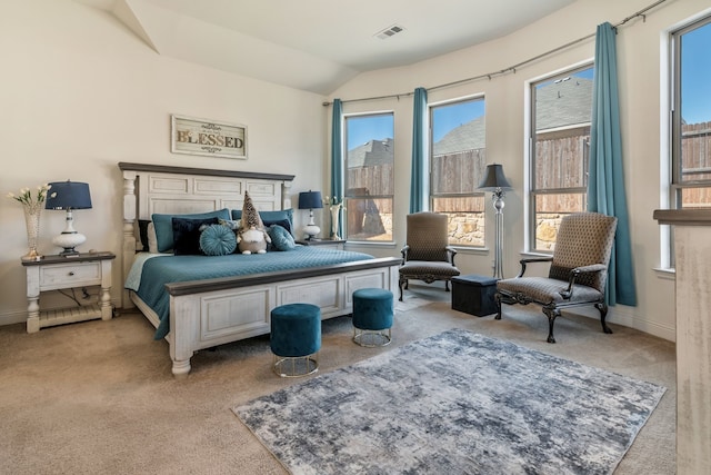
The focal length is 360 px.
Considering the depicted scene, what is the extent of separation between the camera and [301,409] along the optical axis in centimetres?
202

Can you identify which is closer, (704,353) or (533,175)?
(704,353)

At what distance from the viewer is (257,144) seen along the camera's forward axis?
530 cm

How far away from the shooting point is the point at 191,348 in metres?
2.53

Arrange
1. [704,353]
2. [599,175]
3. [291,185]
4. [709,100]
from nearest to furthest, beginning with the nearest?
[704,353]
[709,100]
[599,175]
[291,185]

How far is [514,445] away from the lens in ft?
5.63

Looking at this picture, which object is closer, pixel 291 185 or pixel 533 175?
pixel 533 175

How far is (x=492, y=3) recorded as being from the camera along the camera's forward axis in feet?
12.9

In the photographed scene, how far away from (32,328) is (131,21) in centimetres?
341

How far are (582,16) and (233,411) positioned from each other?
4903mm

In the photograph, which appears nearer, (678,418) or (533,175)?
(678,418)

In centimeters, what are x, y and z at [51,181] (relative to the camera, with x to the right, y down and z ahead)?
(-322, -59, 381)

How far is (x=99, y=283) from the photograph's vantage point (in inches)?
146

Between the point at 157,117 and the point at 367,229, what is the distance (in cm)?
335

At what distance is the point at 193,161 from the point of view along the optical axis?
4.75 metres

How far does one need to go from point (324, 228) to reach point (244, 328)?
3365 mm

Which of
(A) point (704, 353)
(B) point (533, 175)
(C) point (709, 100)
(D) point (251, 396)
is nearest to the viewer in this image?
(A) point (704, 353)

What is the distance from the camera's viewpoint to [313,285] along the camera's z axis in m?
3.22

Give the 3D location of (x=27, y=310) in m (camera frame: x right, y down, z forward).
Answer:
(-3.37, 0.75, 3.69)

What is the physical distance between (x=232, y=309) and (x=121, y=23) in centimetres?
379

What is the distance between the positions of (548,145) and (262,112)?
3.92m

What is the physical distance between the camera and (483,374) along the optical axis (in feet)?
8.16

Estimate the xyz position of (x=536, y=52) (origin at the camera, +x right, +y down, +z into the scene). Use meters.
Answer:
(2.18, -2.22, 4.33)
